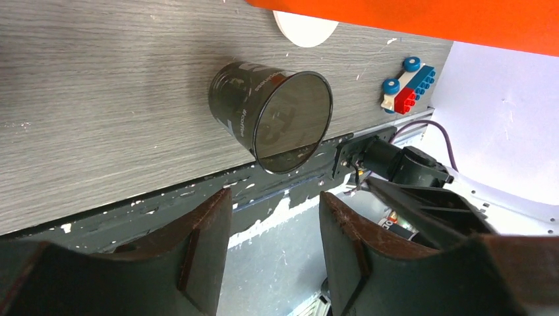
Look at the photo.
The depth of the surface at (x=157, y=134) is 25.4 centimeters.
The surface at (x=77, y=100) and the surface at (x=322, y=189) are 38.7 centimeters apart.
Of the surface at (x=536, y=75) and the surface at (x=440, y=168), the more distant from the viewpoint is the surface at (x=536, y=75).
The surface at (x=33, y=70) appears at a camera distance of 17.8 centimeters.
Looking through the camera, the surface at (x=322, y=189) is about 50.5 centimeters away.
